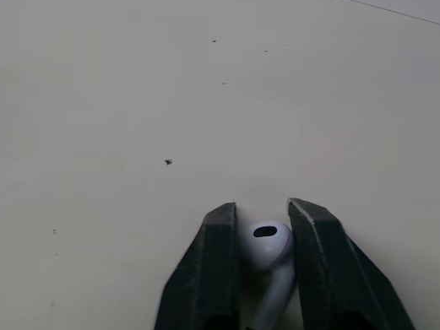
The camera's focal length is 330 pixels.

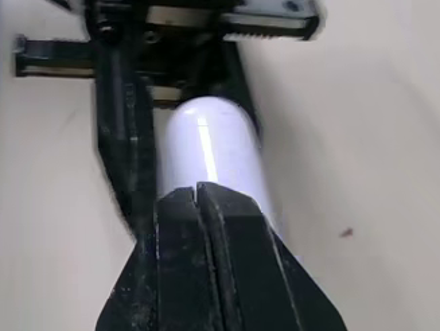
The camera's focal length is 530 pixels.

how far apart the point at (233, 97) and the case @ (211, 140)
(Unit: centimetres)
4 centimeters
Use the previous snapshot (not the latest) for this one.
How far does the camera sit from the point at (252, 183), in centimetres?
11 centimeters
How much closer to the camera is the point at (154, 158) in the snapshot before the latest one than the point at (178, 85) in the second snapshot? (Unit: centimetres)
7 centimeters
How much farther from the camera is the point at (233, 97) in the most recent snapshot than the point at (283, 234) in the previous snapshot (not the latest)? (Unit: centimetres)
9 centimeters
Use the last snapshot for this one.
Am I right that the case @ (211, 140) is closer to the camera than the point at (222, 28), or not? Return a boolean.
true
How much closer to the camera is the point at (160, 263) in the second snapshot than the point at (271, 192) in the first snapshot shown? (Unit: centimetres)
4 centimeters
